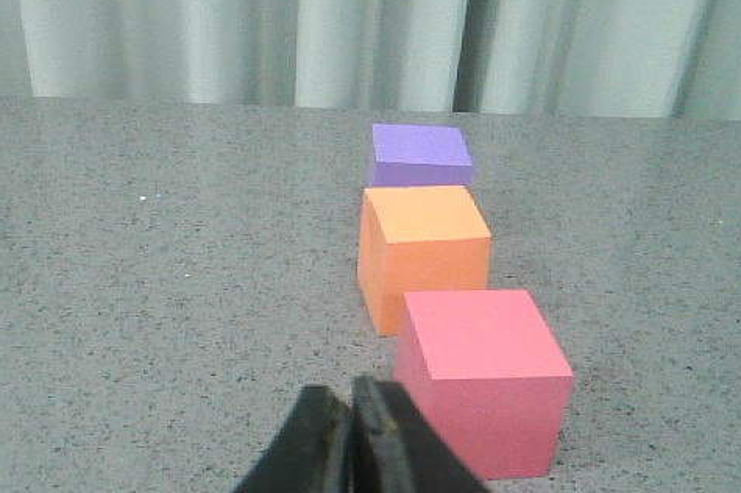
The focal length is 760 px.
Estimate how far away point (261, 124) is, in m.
0.66
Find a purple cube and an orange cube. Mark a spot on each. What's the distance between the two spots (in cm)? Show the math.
Purple cube: at (412, 153), depth ≈ 48.3 cm
Orange cube: at (426, 234), depth ≈ 39.5 cm
Gap in the image plane ≈ 5.4 cm
Depth gap = 48.3 - 39.5 = 8.8 cm
Total distance = √(gap in the image plane² + depth gap²) = √(5.4² + 8.8²) = 10.3 cm
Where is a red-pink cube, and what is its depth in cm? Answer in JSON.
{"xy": [481, 362], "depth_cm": 31.3}
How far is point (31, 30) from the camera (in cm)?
64.3
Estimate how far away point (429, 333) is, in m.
0.33
